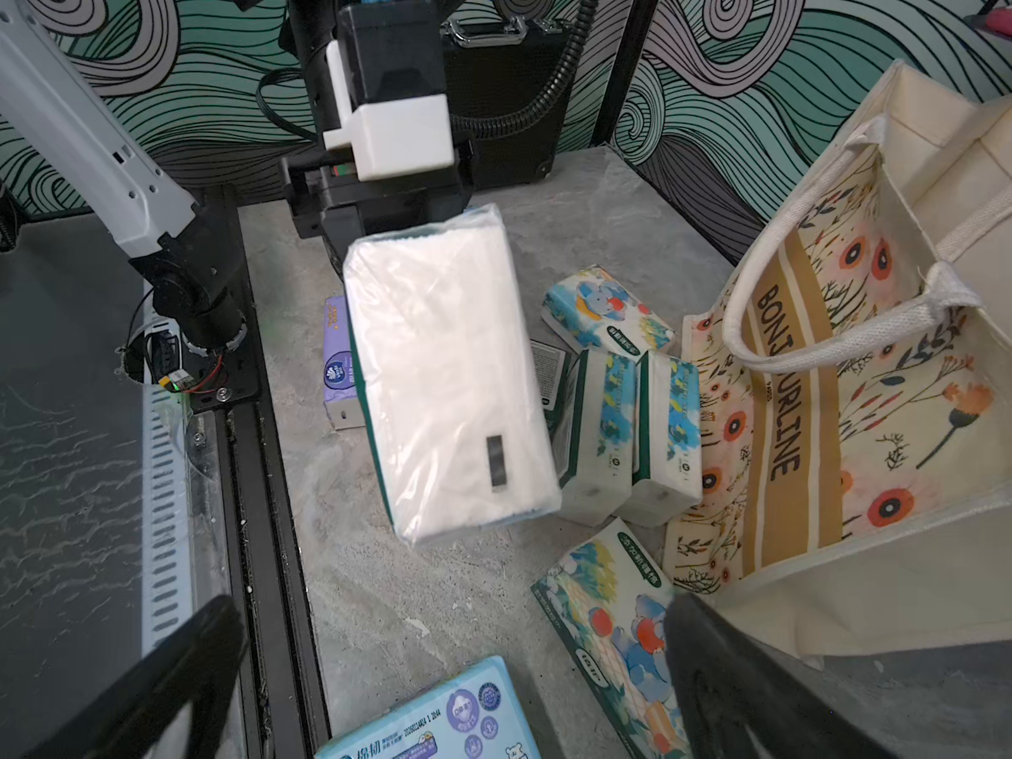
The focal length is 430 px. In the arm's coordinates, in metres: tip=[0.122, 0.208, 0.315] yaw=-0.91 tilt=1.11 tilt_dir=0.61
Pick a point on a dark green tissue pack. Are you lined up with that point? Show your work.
Dark green tissue pack: pixel (450, 394)
Where the gripper would land if it went straight down: (410, 690)
Offset right in the picture ≈ 0.002 m
Offset up in the picture ≈ 0.059 m
Picture right, in the arm's axes = (cos(yaw), sin(yaw)) = (cos(-0.91), sin(-0.91)) = (0.614, -0.790)
Picture up, in the arm's axes = (-sin(yaw), cos(yaw)) = (0.790, 0.614)
Move = offset right × picture right + offset up × picture up = 0.002 × (0.614, -0.790) + 0.059 × (0.790, 0.614) = (0.048, 0.035) m
Goal = tip + move = (0.122, 0.208) + (0.048, 0.035) = (0.170, 0.243) m
Distance to move = √(0.048² + 0.035²) = 0.059 m
Lined up (within 0.02 m)? 0.059 ≥ 0.02, so no
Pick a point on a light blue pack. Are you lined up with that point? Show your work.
Light blue pack: pixel (436, 721)
Where the gripper would land if it went straight down: (410, 690)
Offset right in the picture ≈ 0.017 m
Offset up in the picture ≈ -0.019 m
Picture right, in the arm's axes = (cos(yaw), sin(yaw)) = (cos(-0.91), sin(-0.91)) = (0.614, -0.790)
Picture up, in the arm's axes = (-sin(yaw), cos(yaw)) = (0.790, 0.614)
Move = offset right × picture right + offset up × picture up = 0.017 × (0.614, -0.790) + (-0.019) × (0.790, 0.614) = (-0.005, -0.025) m
Goal = tip + move = (0.122, 0.208) + (-0.005, -0.025) = (0.117, 0.183) m
Distance to move = √((-0.005)² + (-0.025)²) = 0.025 m
Lined up (within 0.02 m)? 0.025 ≥ 0.02, so no
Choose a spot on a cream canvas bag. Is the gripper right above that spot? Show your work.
Cream canvas bag: pixel (876, 394)
Where the gripper would land if it went straight down: (410, 690)
Offset right in the picture ≈ 0.291 m
Offset up in the picture ≈ 0.143 m
Picture right, in the arm's axes = (cos(yaw), sin(yaw)) = (cos(-0.91), sin(-0.91)) = (0.614, -0.790)
Picture up, in the arm's axes = (-sin(yaw), cos(yaw)) = (0.790, 0.614)
Move = offset right × picture right + offset up × picture up = 0.291 × (0.614, -0.790) + 0.143 × (0.790, 0.614) = (0.292, -0.142) m
Goal = tip + move = (0.122, 0.208) + (0.292, -0.142) = (0.414, 0.066) m
Distance to move = √(0.292² + (-0.142)²) = 0.325 m
Lined up (within 0.02 m)? 0.325 ≥ 0.02, so no
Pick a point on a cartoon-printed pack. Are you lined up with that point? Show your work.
Cartoon-printed pack: pixel (615, 625)
Where the gripper would land if it went straight down: (410, 690)
Offset right in the picture ≈ 0.153 m
Offset up in the picture ≈ 0.038 m
Picture right, in the arm's axes = (cos(yaw), sin(yaw)) = (cos(-0.91), sin(-0.91)) = (0.614, -0.790)
Picture up, in the arm's axes = (-sin(yaw), cos(yaw)) = (0.790, 0.614)
Move = offset right × picture right + offset up × picture up = 0.153 × (0.614, -0.790) + 0.038 × (0.790, 0.614) = (0.124, -0.098) m
Goal = tip + move = (0.122, 0.208) + (0.124, -0.098) = (0.246, 0.110) m
Distance to move = √(0.124² + (-0.098)²) = 0.158 m
Lined up (within 0.02 m)? 0.158 ≥ 0.02, so no
